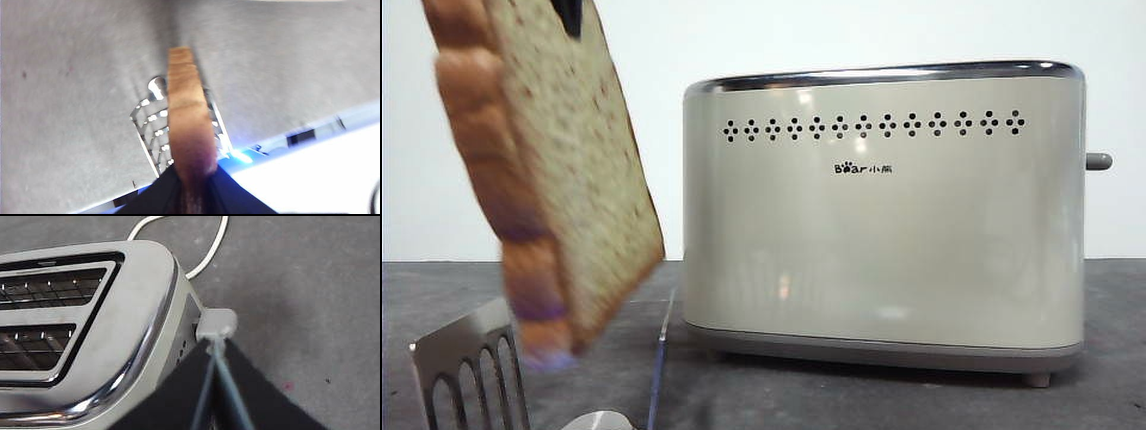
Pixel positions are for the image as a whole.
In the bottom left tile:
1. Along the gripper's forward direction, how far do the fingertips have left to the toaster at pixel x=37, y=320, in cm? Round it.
17 centimetres.
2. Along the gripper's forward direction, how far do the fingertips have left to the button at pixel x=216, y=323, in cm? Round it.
19 centimetres.
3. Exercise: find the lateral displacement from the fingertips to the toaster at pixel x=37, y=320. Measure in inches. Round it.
Left: 5 inches.
